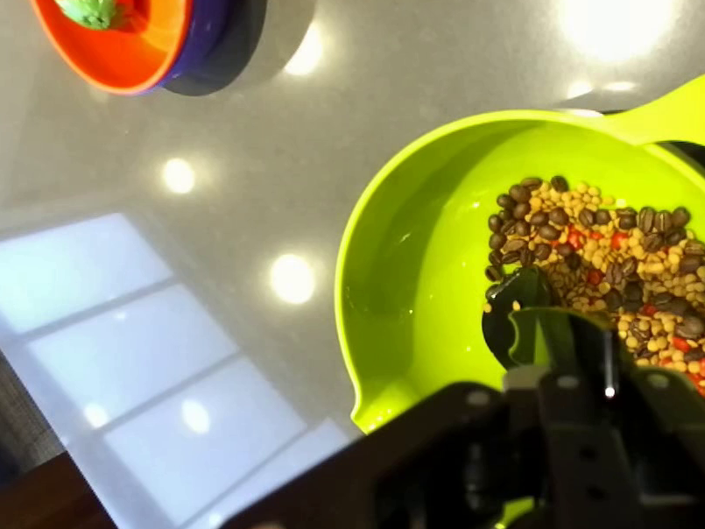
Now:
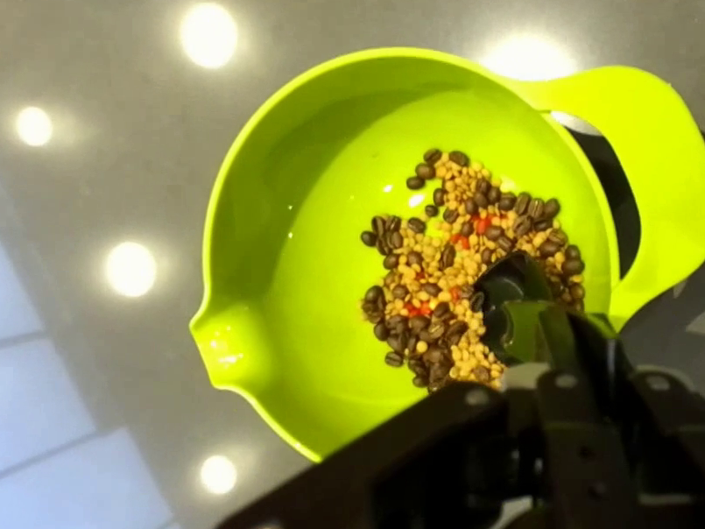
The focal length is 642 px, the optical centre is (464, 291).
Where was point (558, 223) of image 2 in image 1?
[691, 232]
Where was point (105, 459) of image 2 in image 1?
hidden
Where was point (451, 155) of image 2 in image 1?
[555, 182]
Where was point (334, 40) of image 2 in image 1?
[407, 92]
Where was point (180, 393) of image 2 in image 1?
hidden
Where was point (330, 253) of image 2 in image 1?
[460, 305]
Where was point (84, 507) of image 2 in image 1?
out of view
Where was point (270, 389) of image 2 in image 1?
hidden
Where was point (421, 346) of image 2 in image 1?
hidden
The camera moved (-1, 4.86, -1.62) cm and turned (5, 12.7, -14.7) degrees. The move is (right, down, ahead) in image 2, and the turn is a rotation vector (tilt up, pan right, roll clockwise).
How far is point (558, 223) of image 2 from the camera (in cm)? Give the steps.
Match in image 1: (691, 232)
Lens distortion: small
Corrected for the turn = (691, 232) rotated by (-5, -12.7, 14.7) degrees = (542, 328)
Disparity in y = 328 - 223 = 105 px
Pixels from centre = 328 - 291 = 37 px
Depth = (focal length · move down - pixels from centre · move ahead) / disparity = (642 · 4.86 - 37 · (-1.62)) / 105 = (3120.12 - (-59.94)) / 105 = 3180.06 / 105 = 30.3 cm
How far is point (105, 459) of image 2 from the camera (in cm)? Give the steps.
Match in image 1: hidden, so can't triangulate
Depth ≈ 46.0 cm
